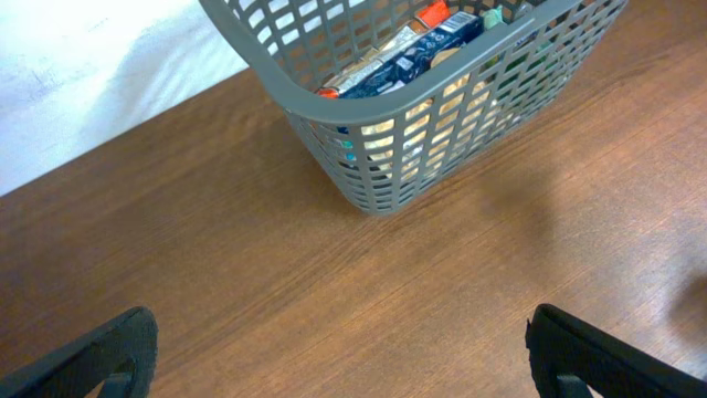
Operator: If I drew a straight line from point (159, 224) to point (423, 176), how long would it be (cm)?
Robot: About 38.6 cm.
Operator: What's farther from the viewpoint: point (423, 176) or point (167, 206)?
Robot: Point (167, 206).
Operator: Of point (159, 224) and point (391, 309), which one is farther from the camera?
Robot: Point (159, 224).
